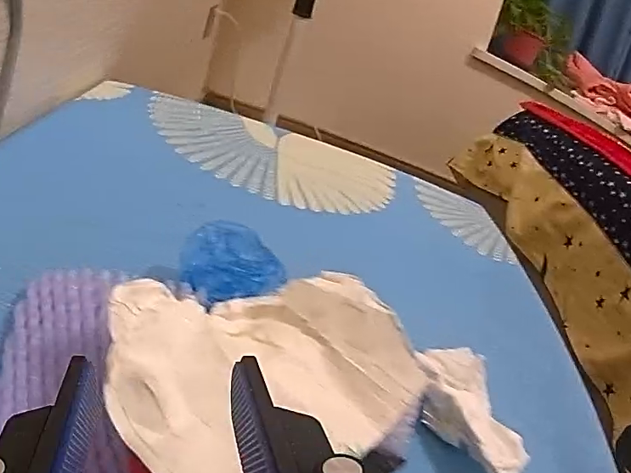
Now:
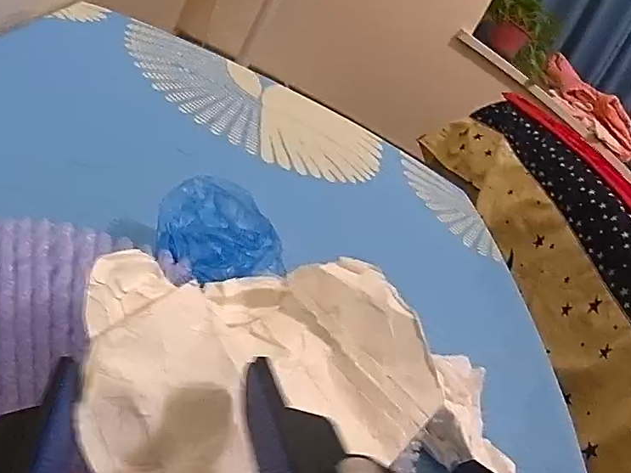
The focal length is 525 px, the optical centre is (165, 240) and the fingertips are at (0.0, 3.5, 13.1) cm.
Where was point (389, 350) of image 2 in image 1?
[371, 341]
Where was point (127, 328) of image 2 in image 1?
[148, 334]
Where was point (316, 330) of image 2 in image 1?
[308, 332]
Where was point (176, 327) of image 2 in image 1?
[184, 331]
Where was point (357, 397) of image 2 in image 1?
[348, 383]
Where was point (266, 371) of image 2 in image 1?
[254, 368]
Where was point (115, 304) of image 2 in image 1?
[132, 317]
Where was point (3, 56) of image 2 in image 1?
[42, 139]
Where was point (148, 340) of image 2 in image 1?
[164, 342]
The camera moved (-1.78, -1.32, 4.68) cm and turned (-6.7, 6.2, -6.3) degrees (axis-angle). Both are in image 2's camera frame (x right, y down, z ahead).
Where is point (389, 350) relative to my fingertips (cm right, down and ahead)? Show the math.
Same point in image 1: (371, 341)
Lens distortion: noticeable, but triangulation still works here
Without the rotation = (371, 341) rotated by (6.7, -6.2, 6.3) degrees = (297, 294)
Parallax in x = 297 − 389 = -92 px
Pixels from centre = 297 − 165 = 132 px
Depth = (focal length × move right − pixels from centre × move ahead) ÷ parallax = (525 × (-1.78) − 132 × 4.68) ÷ (-92) = (-934.5 − 617.76) ÷ (-92) = -1552.26 ÷ (-92) = 16.9 cm
Right of the camera ≈ 7.8 cm
Down from the camera ≈ 3.8 cm
From the fingertips = (right, down, depth) − fingertips = (7.8, 3.8, 16.9) − (0.0, 3.5, 13.1) = (7.8, 0.3, 3.8) cm
Between the fingers? no
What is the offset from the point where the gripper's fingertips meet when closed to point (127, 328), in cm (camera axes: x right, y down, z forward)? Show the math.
Same point in image 1: (148, 334)
Lens distortion: small
Without the rotation = (148, 334) rotated by (6.7, -6.2, 6.3) degrees = (85, 267)
Parallax in y = 267 − 328 = -61 px
Pixels from centre = 267 − 240 = 27 px
Depth = (focal length × move down − pixels from centre × move ahead) ÷ parallax = (525 × (-1.32) − 27 × 4.68) ÷ (-61) = (-693 − 126.36) ÷ (-61) = -819.36 ÷ (-61) = 13.4 cm
Right of the camera = (x − centre x) × depth ÷ focal length = (127 − 165) × 13.4 ÷ 525 = -1.0 cm
Down from the camera = (y − centre y) × depth ÷ focal length = (328 − 240) × 13.4 ÷ 525 = 2.2 cm
From the fingertips = (right, down, depth) − fingertips = (-1.0, 2.2, 13.4) − (0.0, 3.5, 13.1) = (-1.0, -1.3, 0.3) cm
Between the fingers? maybe
